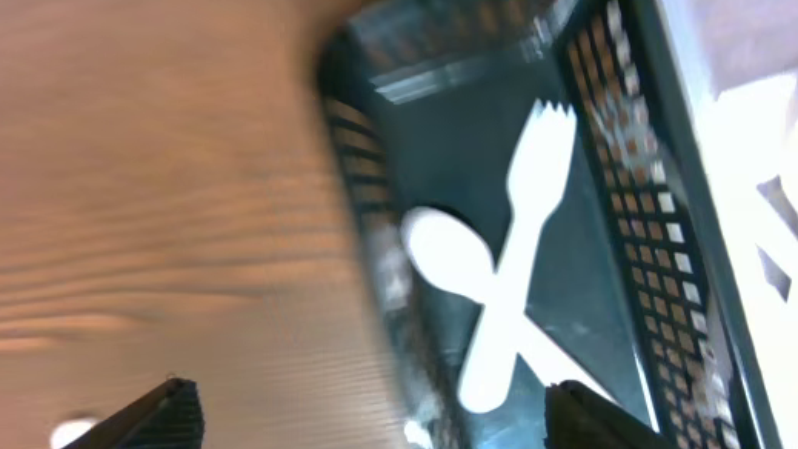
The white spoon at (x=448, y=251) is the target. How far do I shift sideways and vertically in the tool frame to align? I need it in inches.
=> Right: 1.7 in; down: 2.2 in.
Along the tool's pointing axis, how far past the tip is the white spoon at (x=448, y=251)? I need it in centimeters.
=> Approximately 16.3 cm.
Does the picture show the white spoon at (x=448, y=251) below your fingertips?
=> No.
